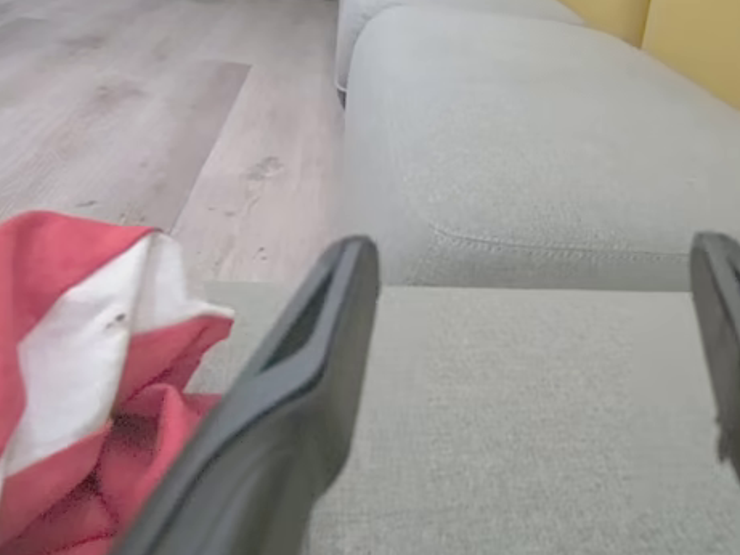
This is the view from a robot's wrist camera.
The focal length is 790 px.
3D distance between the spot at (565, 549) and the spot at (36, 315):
7.1 in
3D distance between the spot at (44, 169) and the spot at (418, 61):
30.4 in
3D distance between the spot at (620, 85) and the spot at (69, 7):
89.5 in
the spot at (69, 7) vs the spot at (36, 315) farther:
the spot at (69, 7)
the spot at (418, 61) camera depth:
42.2 in
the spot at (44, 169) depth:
59.4 in
